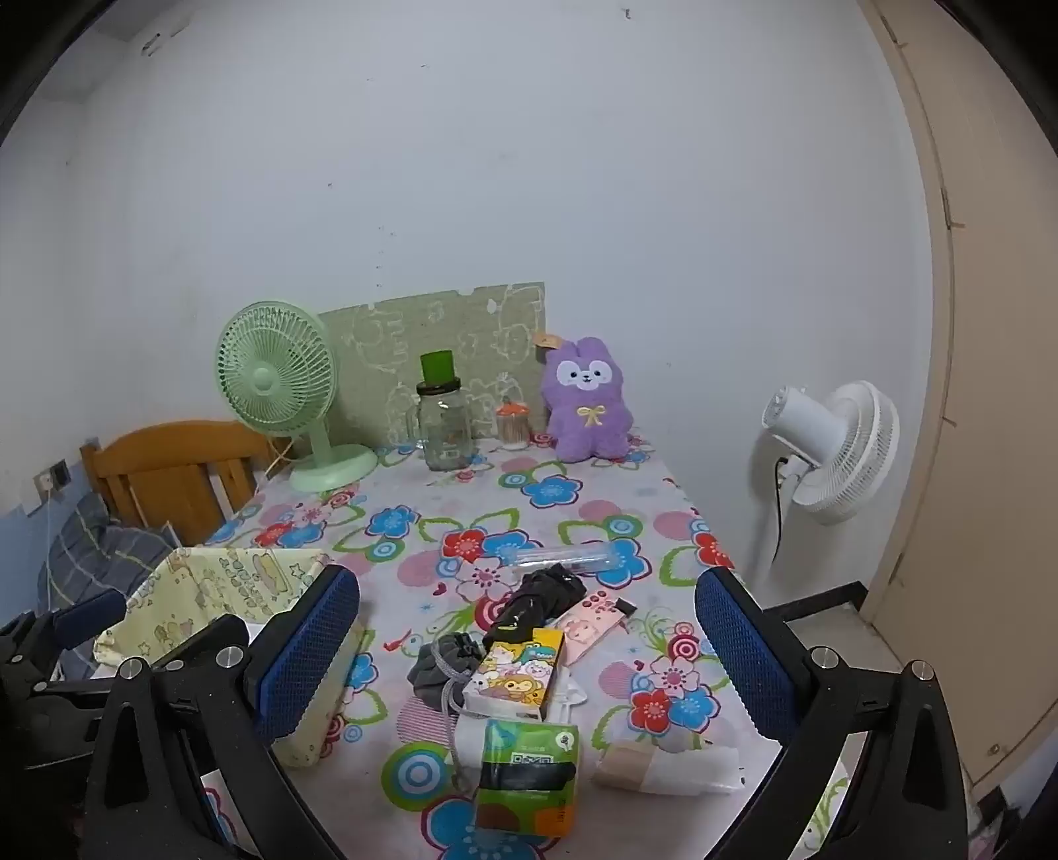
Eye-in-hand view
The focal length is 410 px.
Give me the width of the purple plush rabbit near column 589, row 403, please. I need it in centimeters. 12.8 centimeters.
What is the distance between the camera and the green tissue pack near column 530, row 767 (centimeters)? 17.9 centimeters.
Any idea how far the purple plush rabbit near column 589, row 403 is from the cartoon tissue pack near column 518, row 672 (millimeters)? 470 millimeters.
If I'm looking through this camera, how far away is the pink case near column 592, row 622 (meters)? 0.321 meters.
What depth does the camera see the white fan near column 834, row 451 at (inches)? 23.2 inches.
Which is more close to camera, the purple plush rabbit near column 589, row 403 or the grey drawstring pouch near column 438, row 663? The grey drawstring pouch.
